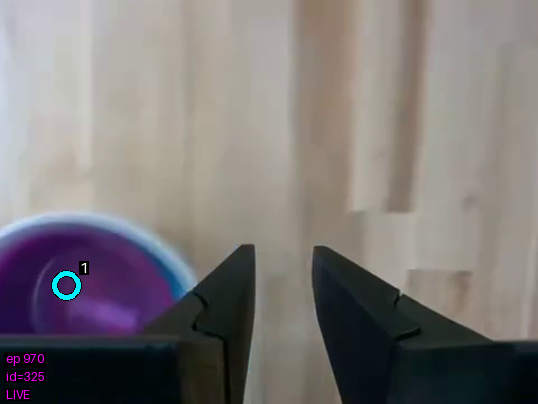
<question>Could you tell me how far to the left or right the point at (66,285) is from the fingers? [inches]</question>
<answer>left: 5.5</answer>
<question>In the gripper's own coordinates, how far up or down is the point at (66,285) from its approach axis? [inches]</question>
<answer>down: 3.3</answer>
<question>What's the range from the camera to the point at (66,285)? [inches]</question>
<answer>9.9</answer>
